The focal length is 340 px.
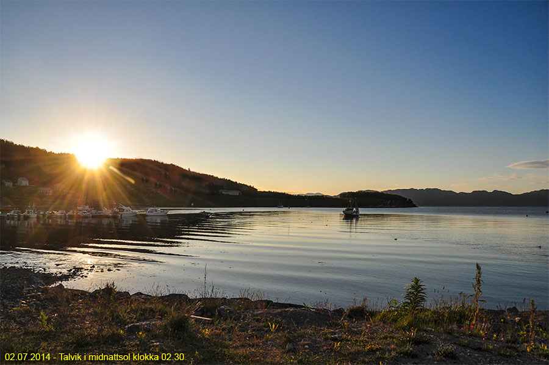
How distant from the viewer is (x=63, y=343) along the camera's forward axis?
7.53m

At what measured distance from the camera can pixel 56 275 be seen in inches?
754

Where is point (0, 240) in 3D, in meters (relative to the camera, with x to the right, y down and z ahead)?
(-27.32, 5.80, 34.22)

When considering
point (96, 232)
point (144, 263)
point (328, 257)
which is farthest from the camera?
point (96, 232)

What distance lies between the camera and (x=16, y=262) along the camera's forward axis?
22.5m

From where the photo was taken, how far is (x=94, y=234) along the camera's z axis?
146 feet

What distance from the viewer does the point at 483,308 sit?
13688 millimetres

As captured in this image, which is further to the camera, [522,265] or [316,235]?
[316,235]

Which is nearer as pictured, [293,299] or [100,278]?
[293,299]

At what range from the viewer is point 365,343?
816 cm

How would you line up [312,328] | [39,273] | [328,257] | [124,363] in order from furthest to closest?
[328,257], [39,273], [312,328], [124,363]

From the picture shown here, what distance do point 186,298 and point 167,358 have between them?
7.73 m

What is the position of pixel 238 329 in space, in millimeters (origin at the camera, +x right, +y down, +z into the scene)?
(-954, 3874, 9031)

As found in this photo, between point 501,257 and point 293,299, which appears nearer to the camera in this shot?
point 293,299

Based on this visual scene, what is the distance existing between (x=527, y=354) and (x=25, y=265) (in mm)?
25537

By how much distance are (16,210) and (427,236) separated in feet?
270

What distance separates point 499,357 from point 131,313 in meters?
9.55

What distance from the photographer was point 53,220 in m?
68.7

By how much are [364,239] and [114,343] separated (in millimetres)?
42124

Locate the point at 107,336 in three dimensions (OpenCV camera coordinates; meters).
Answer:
(-3.87, 3.56, 7.94)

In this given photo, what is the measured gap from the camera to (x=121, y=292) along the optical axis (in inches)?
569

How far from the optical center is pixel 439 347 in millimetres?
7758

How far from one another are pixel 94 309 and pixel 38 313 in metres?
1.45
